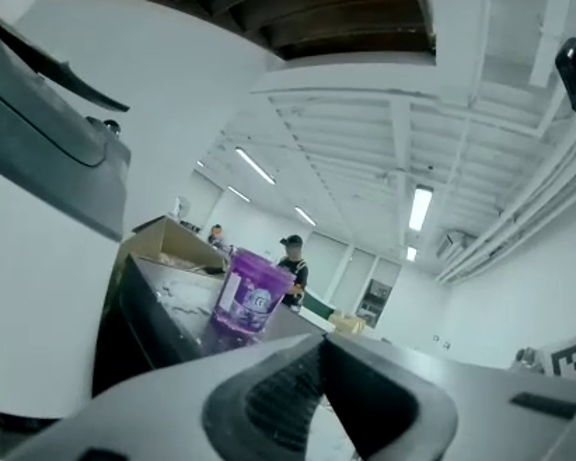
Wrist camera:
What is the true 3D distance from the spot at (436, 230) to the black washing machine at (139, 324)?

3.9 m

need distance the spot at (480, 252) to the spot at (440, 217)

0.8 m

Which lies at a shorter distance from the camera: the black washing machine at (139, 324) or the spot at (379, 301)?

the black washing machine at (139, 324)

Find the distance between the spot at (161, 327) and the camera.

0.4 m

Which object has the greater depth, the spot at (440, 217) or the spot at (421, 335)?

the spot at (421, 335)

